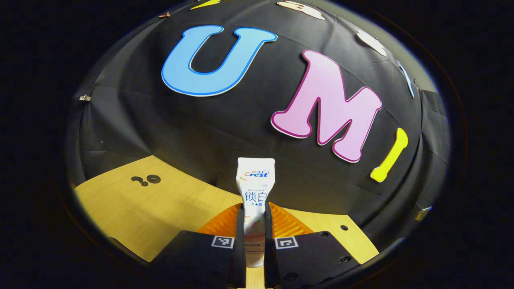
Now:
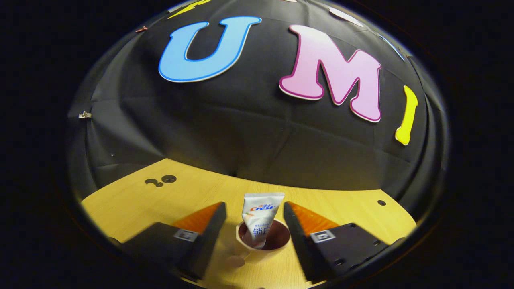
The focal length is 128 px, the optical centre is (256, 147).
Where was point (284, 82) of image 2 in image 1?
[276, 116]
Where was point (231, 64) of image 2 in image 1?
[231, 87]
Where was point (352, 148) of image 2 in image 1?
[324, 181]
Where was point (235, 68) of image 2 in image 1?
[234, 91]
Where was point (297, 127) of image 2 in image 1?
[277, 157]
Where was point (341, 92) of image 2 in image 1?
[328, 133]
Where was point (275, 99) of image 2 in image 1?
[264, 130]
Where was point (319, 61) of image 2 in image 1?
[318, 98]
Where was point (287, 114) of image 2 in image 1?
[271, 145]
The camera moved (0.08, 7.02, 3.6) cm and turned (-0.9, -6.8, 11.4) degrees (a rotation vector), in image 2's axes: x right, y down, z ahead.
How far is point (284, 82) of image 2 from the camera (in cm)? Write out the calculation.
Match in image 1: (276, 116)
Lens distortion: too large to triangulate
Depth: about 26.6 cm
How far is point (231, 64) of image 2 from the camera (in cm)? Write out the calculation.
Match in image 1: (231, 87)
Lens distortion: too large to triangulate
Depth: about 25.6 cm
